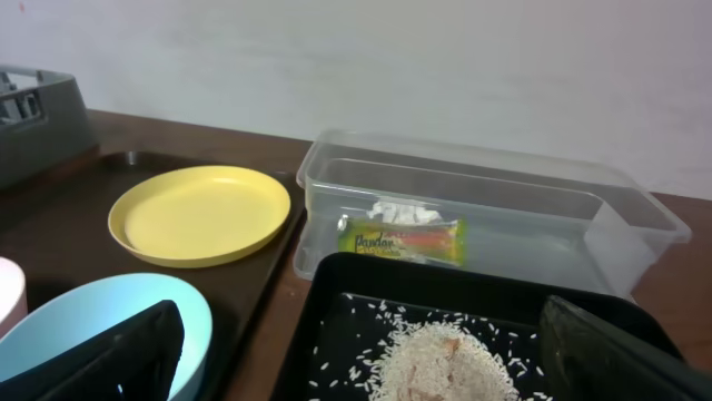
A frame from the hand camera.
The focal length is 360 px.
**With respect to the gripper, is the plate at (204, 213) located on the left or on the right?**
The plate at (204, 213)? left.

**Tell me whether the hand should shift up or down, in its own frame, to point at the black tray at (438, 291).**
Go down.

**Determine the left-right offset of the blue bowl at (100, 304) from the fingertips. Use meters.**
Something like 0.177m left.

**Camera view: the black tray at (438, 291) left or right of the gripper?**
Right for the black tray at (438, 291).

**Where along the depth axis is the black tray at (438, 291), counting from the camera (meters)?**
Roughly 0.306m from the viewpoint.

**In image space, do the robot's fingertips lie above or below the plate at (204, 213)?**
The robot's fingertips appear below the plate at (204, 213) in the photo.

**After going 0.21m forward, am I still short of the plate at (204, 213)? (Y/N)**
Y

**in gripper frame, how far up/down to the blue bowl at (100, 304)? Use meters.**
It's 0.100m down.

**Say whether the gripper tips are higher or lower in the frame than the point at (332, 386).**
In the frame, the gripper tips appear higher than the point at (332, 386).

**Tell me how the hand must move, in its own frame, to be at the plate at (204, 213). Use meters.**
Move the gripper 0.169m left, 0.112m down and 0.289m forward.

